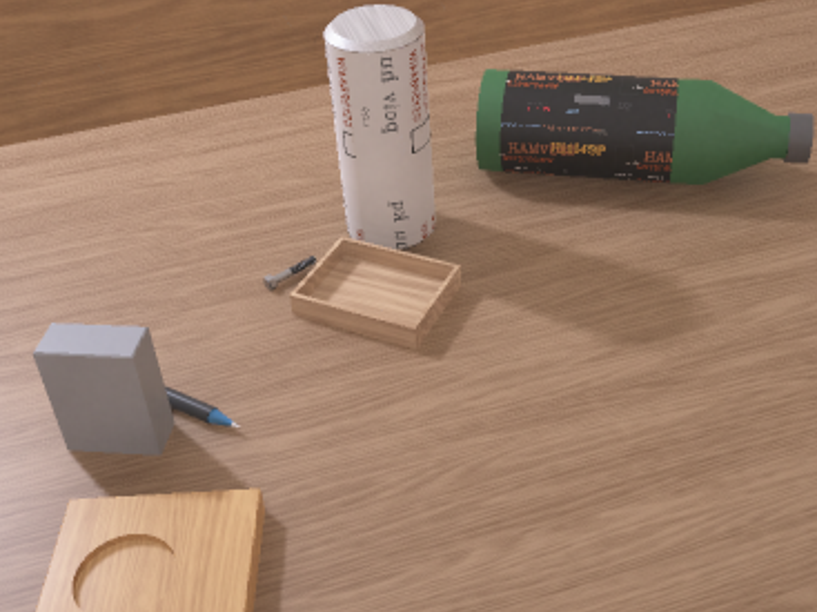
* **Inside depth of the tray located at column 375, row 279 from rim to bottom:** 11 mm
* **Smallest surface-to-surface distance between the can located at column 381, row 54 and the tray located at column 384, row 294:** 7 mm
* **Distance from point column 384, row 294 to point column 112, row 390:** 164 mm
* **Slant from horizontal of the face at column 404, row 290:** 0 deg
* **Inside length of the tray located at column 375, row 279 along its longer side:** 70 mm
